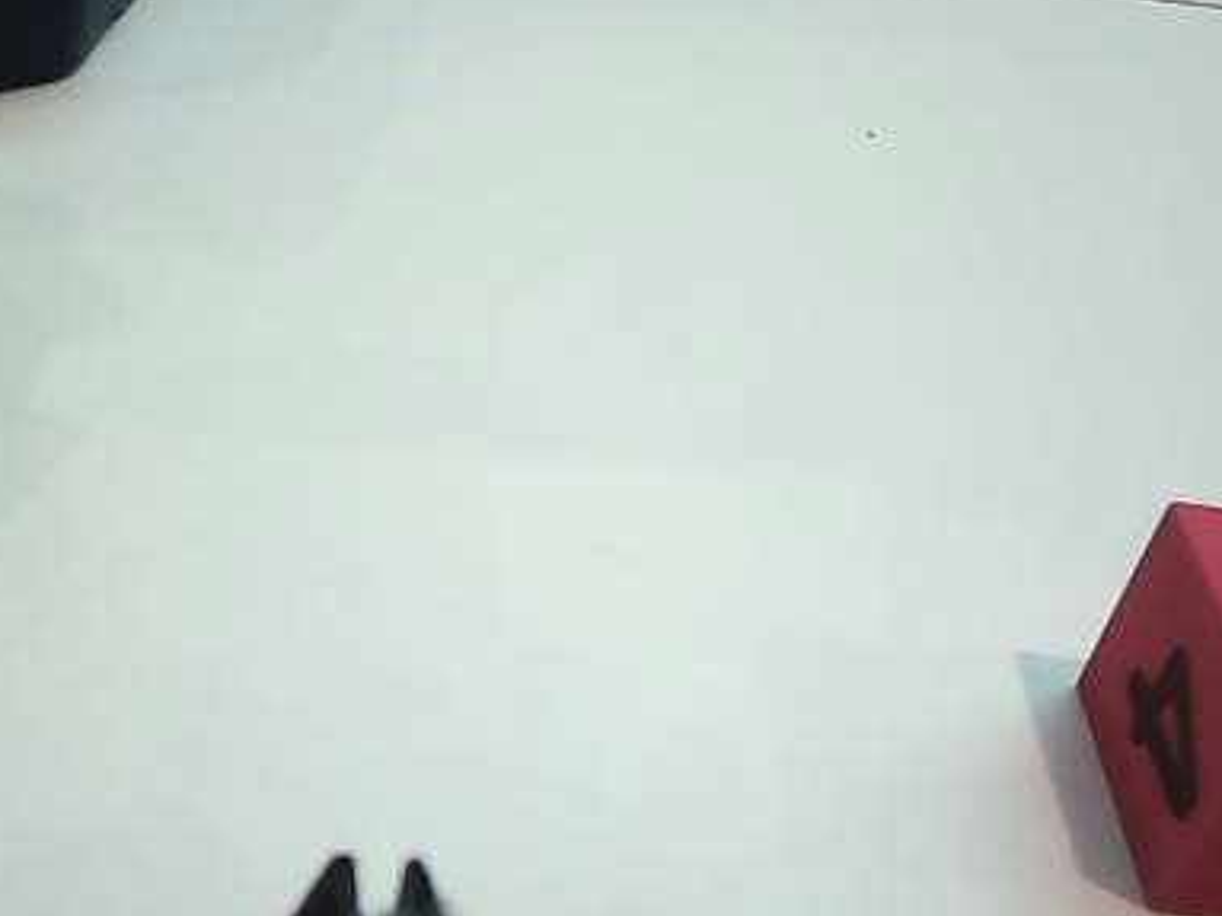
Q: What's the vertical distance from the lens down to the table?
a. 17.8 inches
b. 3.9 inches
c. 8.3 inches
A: c
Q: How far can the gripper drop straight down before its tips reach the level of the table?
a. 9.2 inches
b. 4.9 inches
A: b
